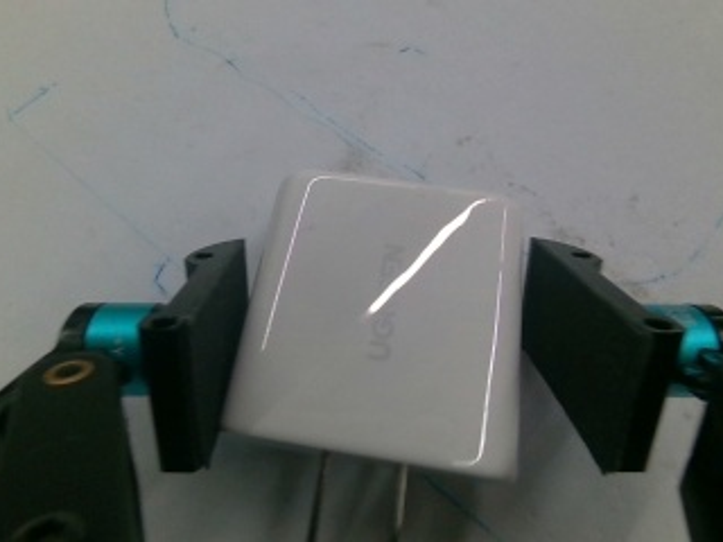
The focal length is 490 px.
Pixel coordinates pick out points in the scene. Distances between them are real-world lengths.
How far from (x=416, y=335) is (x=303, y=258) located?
2.3 cm

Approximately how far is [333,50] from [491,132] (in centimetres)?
5.2

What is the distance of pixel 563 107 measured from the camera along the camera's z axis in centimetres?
13.5

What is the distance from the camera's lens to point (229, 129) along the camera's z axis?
12.9 cm

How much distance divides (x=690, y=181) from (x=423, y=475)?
99mm

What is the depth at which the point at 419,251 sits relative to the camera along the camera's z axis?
85mm

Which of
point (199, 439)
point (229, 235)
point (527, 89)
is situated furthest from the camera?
point (527, 89)

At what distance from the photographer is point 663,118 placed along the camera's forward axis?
134mm

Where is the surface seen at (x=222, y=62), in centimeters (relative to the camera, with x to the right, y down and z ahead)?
(-4.0, -6.0, 13.9)

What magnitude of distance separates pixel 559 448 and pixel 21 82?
0.547 ft

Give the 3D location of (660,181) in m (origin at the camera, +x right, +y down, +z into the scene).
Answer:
(0.075, -0.023, 0.126)

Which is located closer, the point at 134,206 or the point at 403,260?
the point at 403,260

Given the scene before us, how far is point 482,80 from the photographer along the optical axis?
0.138m

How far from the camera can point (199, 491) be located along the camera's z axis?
0.308 feet

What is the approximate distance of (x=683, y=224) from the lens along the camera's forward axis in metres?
0.121

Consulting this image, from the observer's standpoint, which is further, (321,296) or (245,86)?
(245,86)

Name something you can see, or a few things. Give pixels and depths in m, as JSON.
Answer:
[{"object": "glossy white charger block", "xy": [378, 281], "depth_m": 0.083}]

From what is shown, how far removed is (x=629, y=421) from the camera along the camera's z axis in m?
0.070
